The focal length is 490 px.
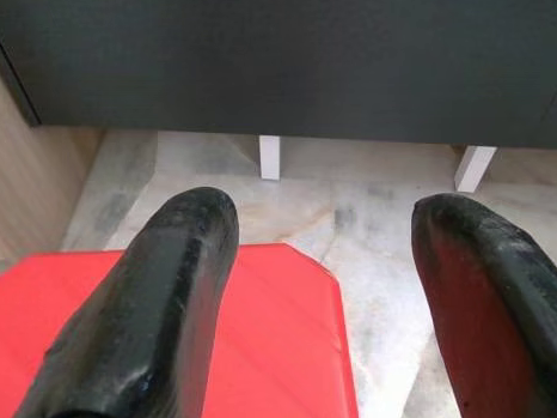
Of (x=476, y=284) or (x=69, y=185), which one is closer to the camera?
(x=476, y=284)

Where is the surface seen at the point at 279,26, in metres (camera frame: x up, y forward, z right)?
(0.236, 0.615, 0.000)

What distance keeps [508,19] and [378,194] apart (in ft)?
1.49

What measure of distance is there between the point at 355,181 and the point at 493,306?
0.95 meters

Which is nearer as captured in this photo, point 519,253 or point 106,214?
point 519,253

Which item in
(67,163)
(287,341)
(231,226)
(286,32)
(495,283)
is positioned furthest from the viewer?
(67,163)

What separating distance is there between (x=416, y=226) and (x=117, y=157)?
3.389 ft

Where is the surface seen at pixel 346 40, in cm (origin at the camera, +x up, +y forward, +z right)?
(22.4, 62.5, 8.8)

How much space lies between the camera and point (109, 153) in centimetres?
105.7

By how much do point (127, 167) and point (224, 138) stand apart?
0.22 meters

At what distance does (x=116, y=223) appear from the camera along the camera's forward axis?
0.94m

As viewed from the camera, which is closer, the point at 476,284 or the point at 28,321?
the point at 476,284

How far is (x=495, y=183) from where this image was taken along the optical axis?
1.00 metres

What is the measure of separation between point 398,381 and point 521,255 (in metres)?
0.75

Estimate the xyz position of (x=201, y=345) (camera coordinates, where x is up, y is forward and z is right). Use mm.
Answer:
(-20, 70, -11)

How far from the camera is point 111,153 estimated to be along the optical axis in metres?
1.06

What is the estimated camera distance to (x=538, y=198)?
3.184 ft

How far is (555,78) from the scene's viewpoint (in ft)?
2.16

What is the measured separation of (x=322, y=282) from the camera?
352mm

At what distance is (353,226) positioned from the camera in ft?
3.06

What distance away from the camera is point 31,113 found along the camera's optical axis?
74.8cm

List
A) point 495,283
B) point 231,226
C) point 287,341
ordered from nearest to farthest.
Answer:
point 495,283
point 231,226
point 287,341
